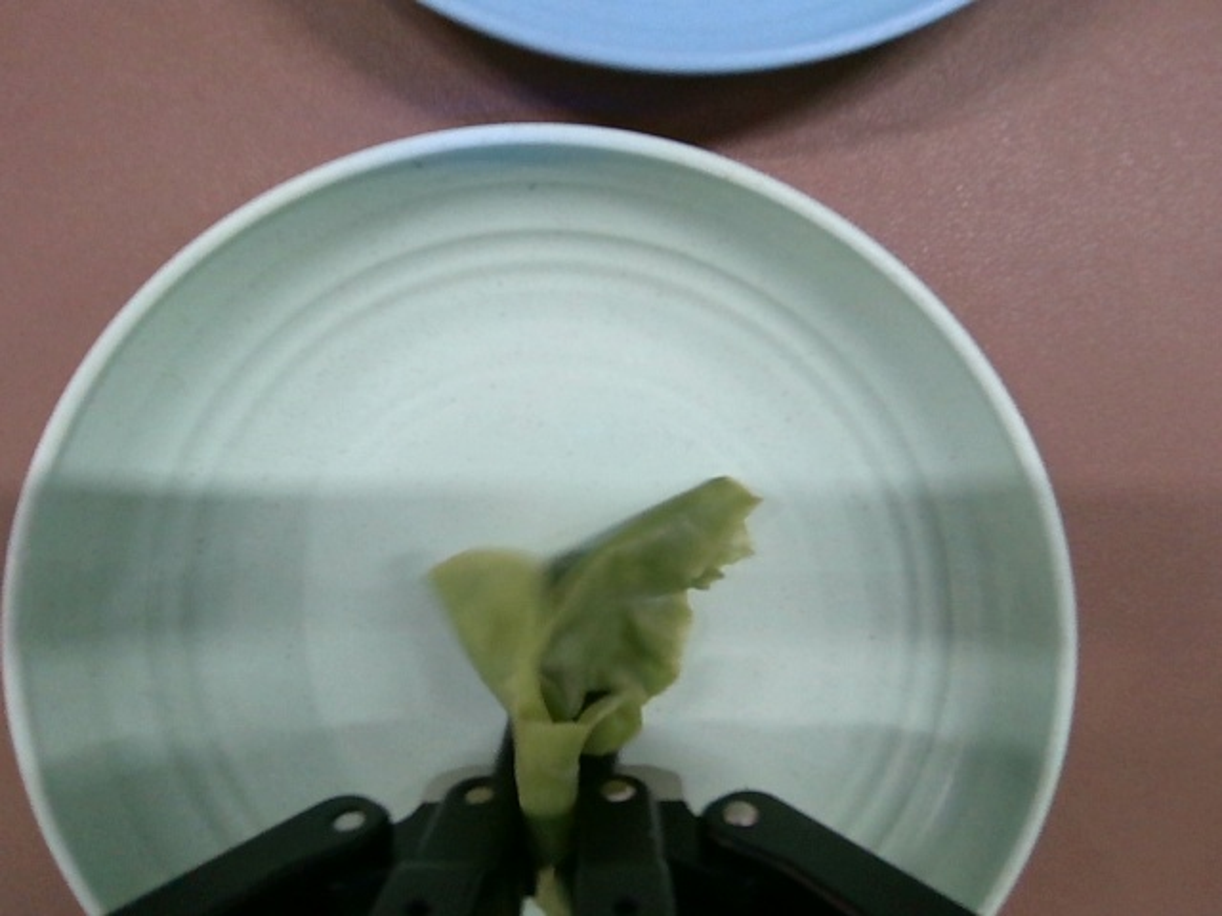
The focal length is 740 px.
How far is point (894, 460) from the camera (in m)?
0.15
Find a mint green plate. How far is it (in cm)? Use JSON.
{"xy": [289, 382], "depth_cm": 13.9}
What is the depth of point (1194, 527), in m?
0.16
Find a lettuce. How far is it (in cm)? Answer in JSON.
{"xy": [602, 615], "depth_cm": 14.2}
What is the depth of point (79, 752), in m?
0.13
